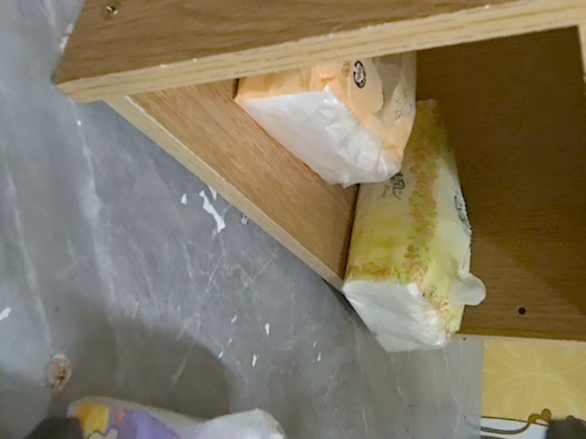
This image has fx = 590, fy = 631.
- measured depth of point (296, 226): 30 centimeters.
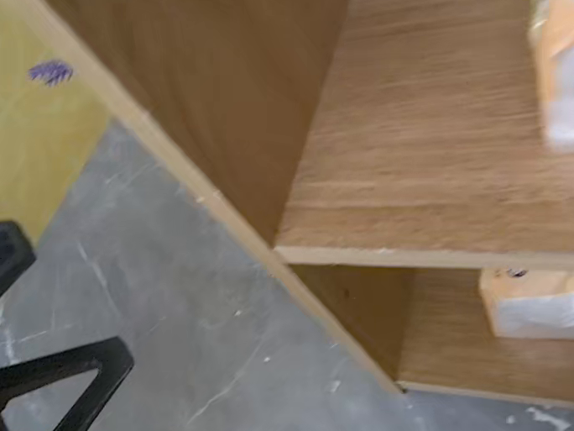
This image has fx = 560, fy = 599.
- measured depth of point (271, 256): 23 centimeters.
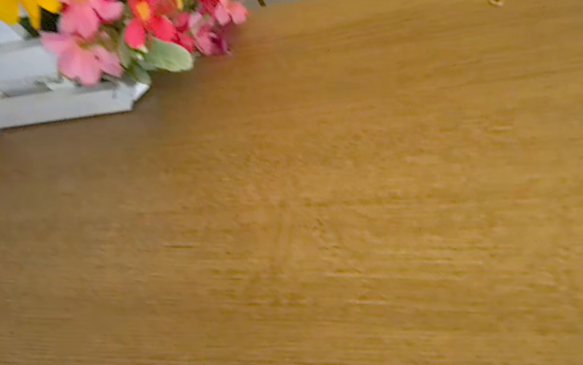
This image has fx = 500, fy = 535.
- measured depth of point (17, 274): 26 centimeters.
